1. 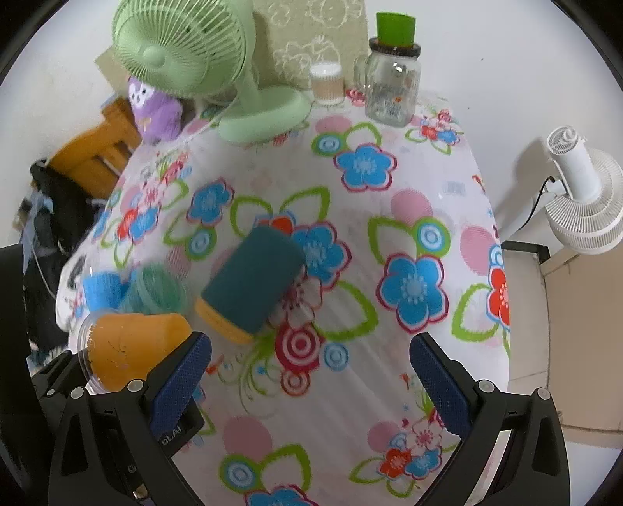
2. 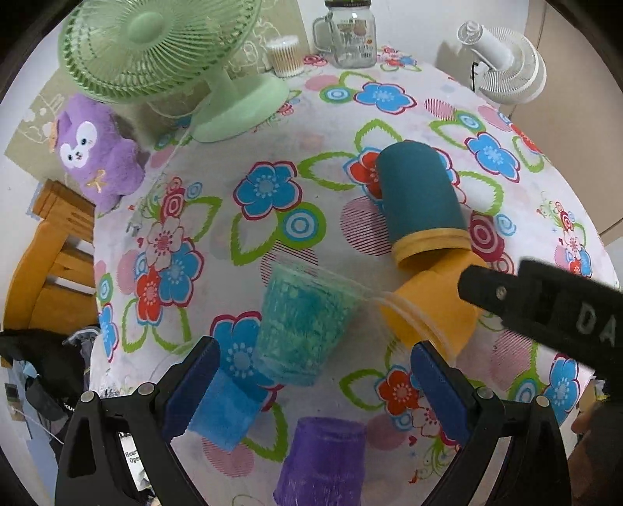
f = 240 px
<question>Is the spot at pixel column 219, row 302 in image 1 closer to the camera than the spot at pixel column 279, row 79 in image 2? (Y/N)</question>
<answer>Y</answer>
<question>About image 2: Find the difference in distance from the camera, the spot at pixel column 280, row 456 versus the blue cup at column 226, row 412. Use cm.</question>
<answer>2.7 centimetres</answer>
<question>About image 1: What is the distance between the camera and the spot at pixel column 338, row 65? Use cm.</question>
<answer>30.1 centimetres</answer>
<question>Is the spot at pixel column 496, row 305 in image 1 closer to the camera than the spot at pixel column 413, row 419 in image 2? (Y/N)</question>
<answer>N</answer>
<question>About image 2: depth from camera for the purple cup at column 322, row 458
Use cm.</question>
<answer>12.0 centimetres</answer>
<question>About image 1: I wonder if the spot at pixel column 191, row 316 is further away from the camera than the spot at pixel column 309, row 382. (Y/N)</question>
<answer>Y</answer>
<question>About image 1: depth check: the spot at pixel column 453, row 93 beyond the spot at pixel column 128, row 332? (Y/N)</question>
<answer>Y</answer>
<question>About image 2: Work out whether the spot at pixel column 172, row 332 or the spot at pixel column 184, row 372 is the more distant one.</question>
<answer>the spot at pixel column 172, row 332</answer>
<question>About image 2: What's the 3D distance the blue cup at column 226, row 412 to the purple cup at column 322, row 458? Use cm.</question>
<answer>7.7 centimetres</answer>
